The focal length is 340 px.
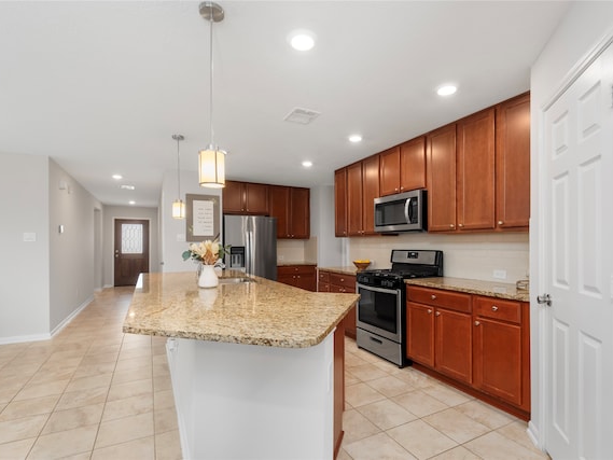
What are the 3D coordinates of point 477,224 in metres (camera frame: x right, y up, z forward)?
(1.43, 0.04, 2.80)

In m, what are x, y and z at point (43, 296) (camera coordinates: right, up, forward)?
(-3.21, -0.82, 4.30)

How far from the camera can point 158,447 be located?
2.02 meters

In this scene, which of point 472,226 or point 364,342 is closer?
point 472,226

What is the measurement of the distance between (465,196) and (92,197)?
7.30 m

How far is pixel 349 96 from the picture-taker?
8.26 ft

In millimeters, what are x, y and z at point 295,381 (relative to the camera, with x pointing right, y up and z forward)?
(-42, -618, 1393)

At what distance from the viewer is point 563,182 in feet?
5.38

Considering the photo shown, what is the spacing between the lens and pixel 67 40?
1.84m

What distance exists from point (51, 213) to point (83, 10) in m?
3.63

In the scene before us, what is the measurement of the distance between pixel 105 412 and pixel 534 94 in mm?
3506

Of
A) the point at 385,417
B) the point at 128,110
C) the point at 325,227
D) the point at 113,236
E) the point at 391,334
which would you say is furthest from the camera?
the point at 113,236

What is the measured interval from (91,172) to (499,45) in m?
5.44

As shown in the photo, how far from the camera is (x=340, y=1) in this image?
1529mm

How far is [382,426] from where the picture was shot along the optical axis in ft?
7.19

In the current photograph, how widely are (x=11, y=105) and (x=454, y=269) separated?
405 cm

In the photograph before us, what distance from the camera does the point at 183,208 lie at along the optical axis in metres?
4.05

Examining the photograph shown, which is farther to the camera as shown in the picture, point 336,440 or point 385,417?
point 385,417

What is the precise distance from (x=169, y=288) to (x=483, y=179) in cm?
255

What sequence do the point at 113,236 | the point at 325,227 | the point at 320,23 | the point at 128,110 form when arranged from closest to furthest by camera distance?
the point at 320,23, the point at 128,110, the point at 325,227, the point at 113,236

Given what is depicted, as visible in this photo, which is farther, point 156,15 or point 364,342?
point 364,342

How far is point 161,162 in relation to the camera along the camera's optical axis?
4528mm

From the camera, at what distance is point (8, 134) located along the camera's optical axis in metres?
3.42
